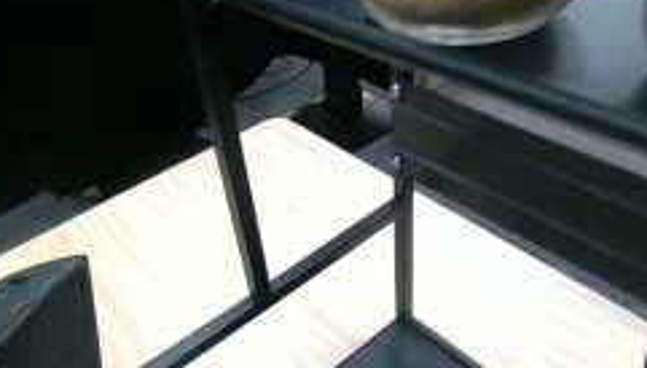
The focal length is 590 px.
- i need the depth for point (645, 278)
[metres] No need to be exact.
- 0.24 m
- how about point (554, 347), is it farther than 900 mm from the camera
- No
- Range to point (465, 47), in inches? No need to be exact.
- 6 in
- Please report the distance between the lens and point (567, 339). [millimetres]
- 409 mm
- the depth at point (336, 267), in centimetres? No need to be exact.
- 48 cm
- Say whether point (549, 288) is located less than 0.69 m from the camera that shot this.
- Yes
